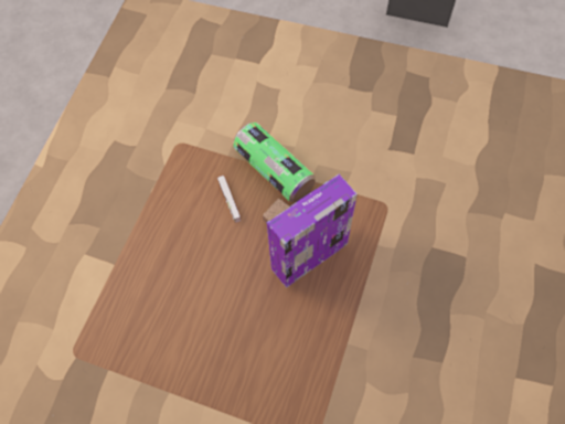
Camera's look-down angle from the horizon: 64 degrees
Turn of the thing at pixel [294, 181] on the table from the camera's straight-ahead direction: 40 degrees
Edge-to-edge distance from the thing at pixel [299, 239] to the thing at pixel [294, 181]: 5.9 centimeters
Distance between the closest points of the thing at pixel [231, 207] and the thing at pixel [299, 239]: 8.9 centimeters
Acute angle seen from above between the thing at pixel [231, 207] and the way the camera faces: 19 degrees
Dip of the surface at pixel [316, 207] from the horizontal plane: 0 degrees
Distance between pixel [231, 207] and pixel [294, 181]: 10.2 centimeters
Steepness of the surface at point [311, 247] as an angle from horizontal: 90 degrees
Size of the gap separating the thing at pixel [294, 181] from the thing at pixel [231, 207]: 4.2 centimeters
